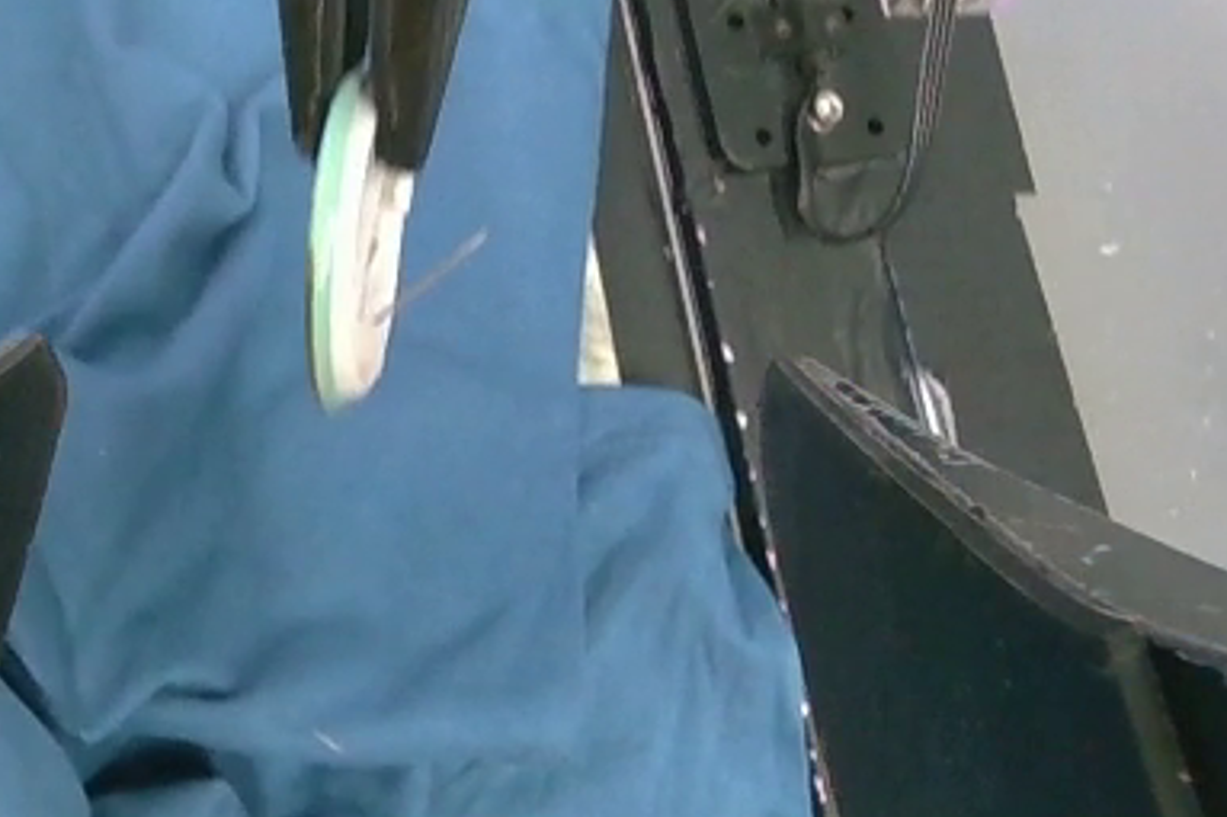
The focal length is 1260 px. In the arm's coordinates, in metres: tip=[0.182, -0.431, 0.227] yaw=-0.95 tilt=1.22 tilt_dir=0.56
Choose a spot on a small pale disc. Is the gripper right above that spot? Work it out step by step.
Small pale disc: pixel (363, 200)
Where the gripper would land: (312, 532)
Error right in the image ≈ -0.007 m (measured in the arm's xy plane; from this camera angle, the point appears right of the landing spot)
Error up in the image ≈ 0.018 m
Image right, in the arm's axes = (cos(yaw), sin(yaw)) = (cos(-0.95), sin(-0.95)) = (0.582, -0.813)
Image up, in the arm's axes = (-sin(yaw), cos(yaw)) = (0.813, 0.582)
Move = error right * image right + error up * image up = -0.007 * (0.582, -0.813) + 0.018 * (0.813, 0.582) = (0.011, 0.016) m
Goal = tip + move = (0.182, -0.431) + (0.011, 0.016) = (0.193, -0.415) m
Distance to move = sqrt(0.011^2 + 0.016^2) = 0.019 m
Lined up (within 0.02 m)? 0.019 < 0.02, so yes
